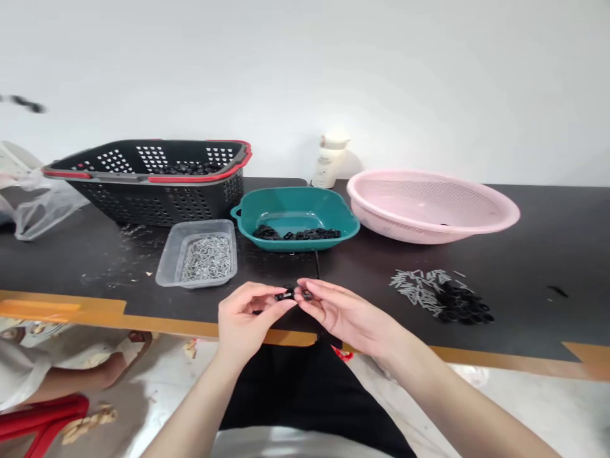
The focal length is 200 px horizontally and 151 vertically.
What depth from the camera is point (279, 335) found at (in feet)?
0.897

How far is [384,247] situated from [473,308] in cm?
19.3

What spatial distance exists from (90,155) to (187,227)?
11.99 inches

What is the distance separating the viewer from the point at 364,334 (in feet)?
0.793

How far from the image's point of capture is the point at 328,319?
10.50 inches

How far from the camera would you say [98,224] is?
39.2 centimetres

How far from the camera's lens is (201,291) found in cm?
31.7

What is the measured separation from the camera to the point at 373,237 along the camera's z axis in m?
0.497

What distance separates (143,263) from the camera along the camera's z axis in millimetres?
330

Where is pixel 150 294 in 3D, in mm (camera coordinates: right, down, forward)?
(-254, 143, 290)

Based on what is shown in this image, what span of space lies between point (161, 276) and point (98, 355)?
1.005 metres

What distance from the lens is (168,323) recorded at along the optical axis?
0.837 ft

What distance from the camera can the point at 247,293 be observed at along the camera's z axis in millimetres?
222

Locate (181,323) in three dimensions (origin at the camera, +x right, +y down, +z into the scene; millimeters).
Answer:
(-175, 180, 260)

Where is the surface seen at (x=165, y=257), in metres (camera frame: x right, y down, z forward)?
(-0.223, 0.061, 0.288)

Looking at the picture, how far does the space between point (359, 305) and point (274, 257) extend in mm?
189

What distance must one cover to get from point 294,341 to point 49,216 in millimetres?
610

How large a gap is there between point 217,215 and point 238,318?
262 mm
